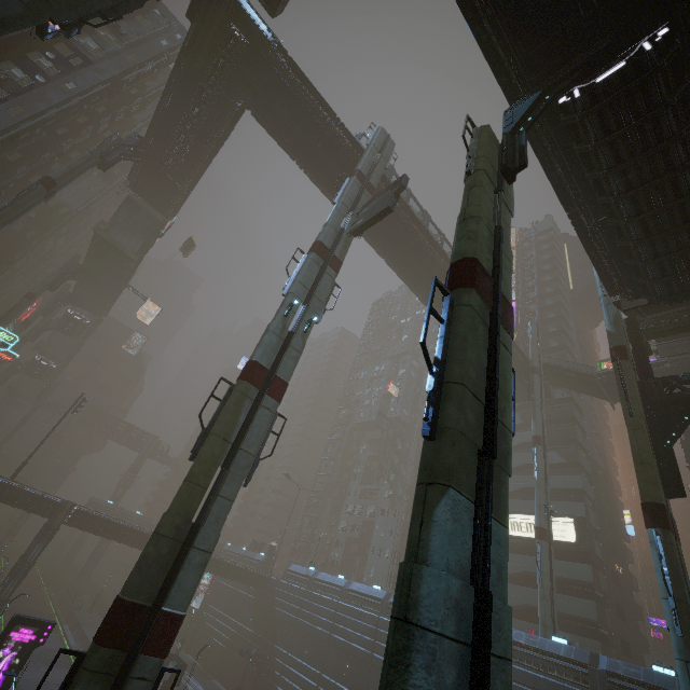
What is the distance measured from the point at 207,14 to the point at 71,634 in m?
67.9

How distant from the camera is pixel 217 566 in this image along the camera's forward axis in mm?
43281

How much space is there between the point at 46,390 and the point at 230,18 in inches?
2923

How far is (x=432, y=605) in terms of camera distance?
14.2ft

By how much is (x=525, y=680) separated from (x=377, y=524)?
35.1 metres

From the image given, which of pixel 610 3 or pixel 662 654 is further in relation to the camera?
pixel 662 654

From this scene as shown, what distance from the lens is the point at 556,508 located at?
38969 mm

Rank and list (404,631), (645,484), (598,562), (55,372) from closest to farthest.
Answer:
(404,631) < (645,484) < (598,562) < (55,372)

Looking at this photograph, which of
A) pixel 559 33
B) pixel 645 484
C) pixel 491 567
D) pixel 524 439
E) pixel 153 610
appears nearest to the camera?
pixel 491 567

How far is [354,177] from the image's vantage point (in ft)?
82.4

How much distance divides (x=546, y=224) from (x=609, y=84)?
67308 millimetres

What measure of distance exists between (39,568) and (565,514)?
9868 cm

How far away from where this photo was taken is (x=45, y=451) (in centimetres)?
6881

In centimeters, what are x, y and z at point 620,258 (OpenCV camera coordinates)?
(1384, -436, 1733)

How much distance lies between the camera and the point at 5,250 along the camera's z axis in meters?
45.0

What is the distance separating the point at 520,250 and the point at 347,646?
67.0m

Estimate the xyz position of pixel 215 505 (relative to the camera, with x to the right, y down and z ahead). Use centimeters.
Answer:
(-480, 591, 1274)

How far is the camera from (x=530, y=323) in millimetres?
45375

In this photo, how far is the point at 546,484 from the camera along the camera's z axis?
33.9 m

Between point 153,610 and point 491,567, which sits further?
point 153,610

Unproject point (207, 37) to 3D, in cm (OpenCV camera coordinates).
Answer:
(-992, -2221, 2489)

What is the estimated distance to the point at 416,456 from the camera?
63406 mm

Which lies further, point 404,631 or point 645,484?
point 645,484
